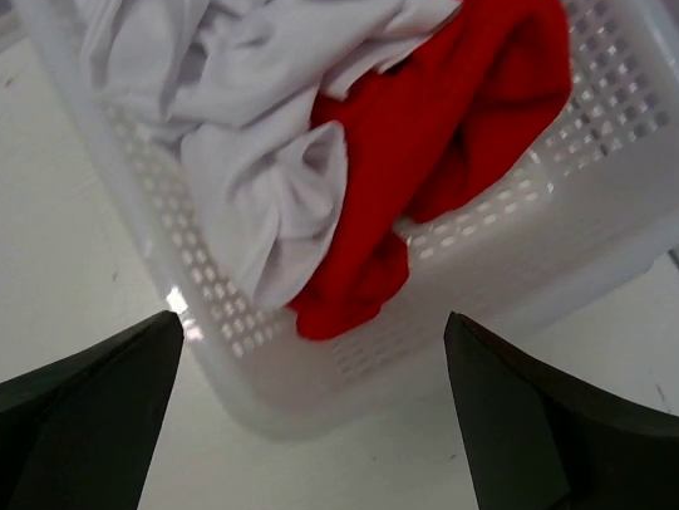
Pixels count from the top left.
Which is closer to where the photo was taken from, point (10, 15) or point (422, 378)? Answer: Point (422, 378).
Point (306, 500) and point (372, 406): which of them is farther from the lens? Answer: Point (306, 500).
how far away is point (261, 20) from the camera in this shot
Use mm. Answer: 228 mm.
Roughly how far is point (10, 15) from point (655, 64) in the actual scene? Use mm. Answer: 413 mm.
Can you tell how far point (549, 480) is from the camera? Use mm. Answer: 79 mm.
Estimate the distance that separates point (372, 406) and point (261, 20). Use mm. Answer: 183 mm.
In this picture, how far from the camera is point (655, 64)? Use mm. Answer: 233 mm.
